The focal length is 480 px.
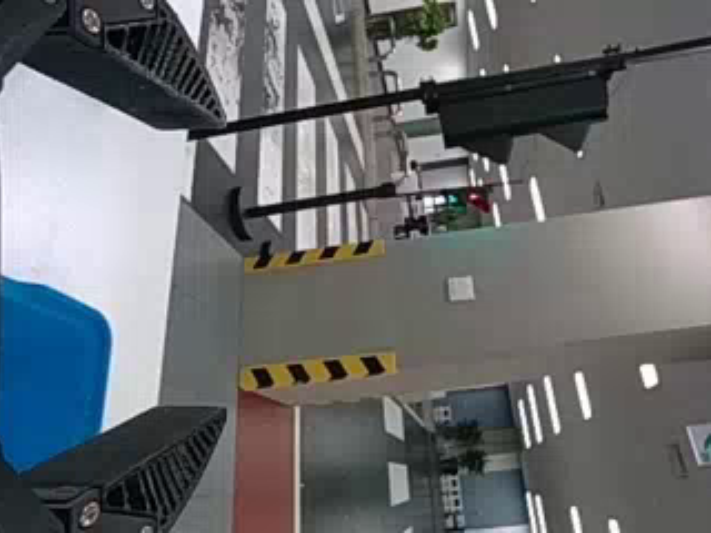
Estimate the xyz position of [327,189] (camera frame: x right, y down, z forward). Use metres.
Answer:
(-0.264, -0.766, 4.860)

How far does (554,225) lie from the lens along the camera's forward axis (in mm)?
2381

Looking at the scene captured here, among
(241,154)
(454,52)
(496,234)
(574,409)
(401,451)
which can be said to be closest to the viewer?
(496,234)

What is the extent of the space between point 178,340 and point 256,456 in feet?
2.860

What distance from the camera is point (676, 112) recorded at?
2.877 metres

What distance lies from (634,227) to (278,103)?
265.9cm

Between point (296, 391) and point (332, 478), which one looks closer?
point (296, 391)

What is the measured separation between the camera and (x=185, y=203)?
2225mm

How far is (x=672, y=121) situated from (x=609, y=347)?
1.738m

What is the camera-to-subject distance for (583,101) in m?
1.903

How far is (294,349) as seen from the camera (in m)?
2.431

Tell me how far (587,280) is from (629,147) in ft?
6.345

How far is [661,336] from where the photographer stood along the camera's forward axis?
6.985 ft

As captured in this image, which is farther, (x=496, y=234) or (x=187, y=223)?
(x=496, y=234)

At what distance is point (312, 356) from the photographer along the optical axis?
2.395 metres

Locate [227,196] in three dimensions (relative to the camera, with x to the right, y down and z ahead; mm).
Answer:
(-670, -373, 2636)

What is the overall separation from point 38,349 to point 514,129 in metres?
1.933

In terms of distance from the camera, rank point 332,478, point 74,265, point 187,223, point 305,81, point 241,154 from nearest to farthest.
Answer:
point 74,265
point 187,223
point 241,154
point 332,478
point 305,81

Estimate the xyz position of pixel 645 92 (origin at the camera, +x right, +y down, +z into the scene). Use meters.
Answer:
(2.064, -1.246, 3.226)

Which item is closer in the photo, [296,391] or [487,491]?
[296,391]

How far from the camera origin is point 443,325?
2.302 meters

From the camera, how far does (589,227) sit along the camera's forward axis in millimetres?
2335

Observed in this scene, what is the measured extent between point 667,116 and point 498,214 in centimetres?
427.0
